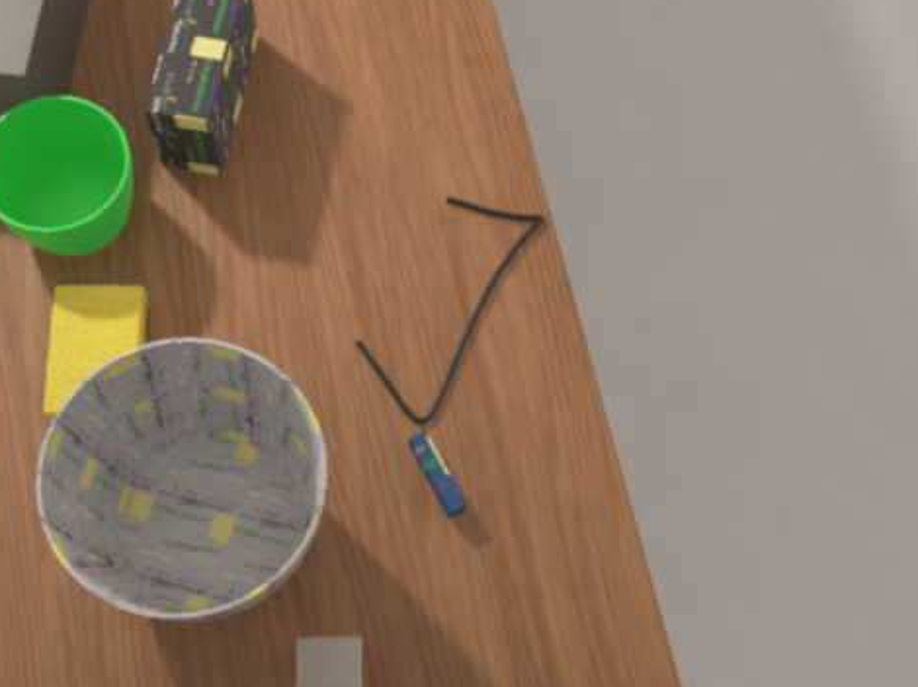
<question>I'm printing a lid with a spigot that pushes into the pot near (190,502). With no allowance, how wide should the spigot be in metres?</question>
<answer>0.16 metres</answer>
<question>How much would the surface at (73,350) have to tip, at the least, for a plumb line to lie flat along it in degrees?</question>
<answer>90°</answer>
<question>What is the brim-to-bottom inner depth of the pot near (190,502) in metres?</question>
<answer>0.13 metres</answer>
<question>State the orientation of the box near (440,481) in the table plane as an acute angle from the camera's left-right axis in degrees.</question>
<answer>61°</answer>
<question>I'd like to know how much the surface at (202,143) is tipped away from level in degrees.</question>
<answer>90°</answer>
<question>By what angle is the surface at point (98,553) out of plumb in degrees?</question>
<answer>11°</answer>
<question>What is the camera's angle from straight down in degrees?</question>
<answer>22°</answer>
